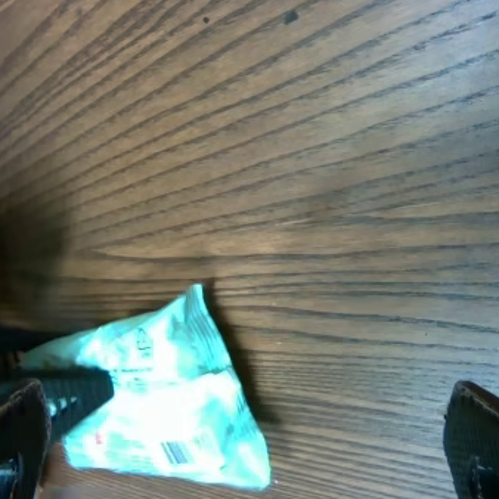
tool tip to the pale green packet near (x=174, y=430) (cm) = 13.0
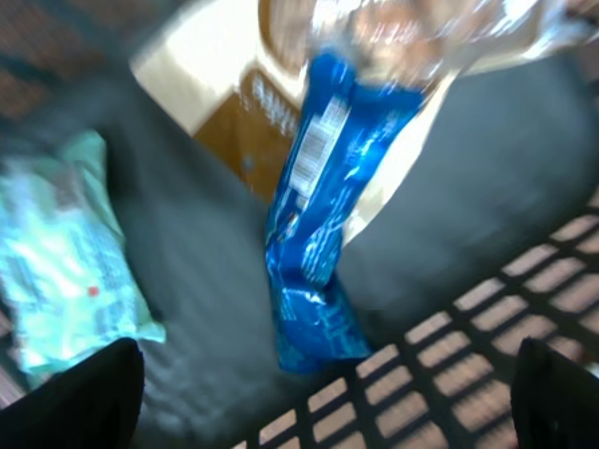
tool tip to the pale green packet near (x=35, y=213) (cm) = 20.5
